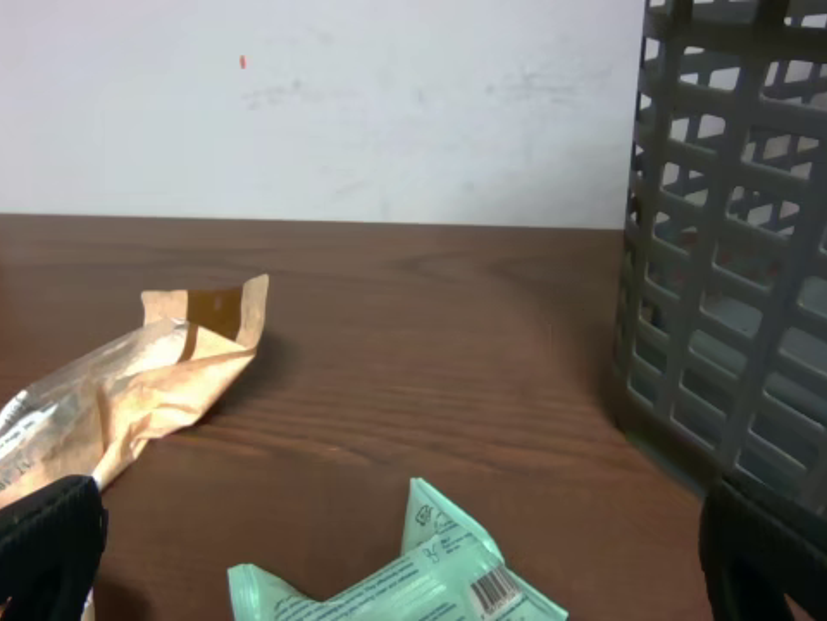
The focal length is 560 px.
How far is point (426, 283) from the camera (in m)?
0.498
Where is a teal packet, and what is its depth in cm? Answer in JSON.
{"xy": [450, 583], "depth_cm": 21.5}
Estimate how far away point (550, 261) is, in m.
0.531
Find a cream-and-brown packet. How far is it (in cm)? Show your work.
Pixel: (74, 428)
Edges: (50, 374), (125, 467)
Size in the image = √((125 - 50)² + (467 - 374)²) = 119 px
True size ≈ 6.7 cm
Depth = focal length · true size / size in the image = 560 · 6.7 / 119 = 31.5 cm
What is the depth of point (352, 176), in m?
0.599
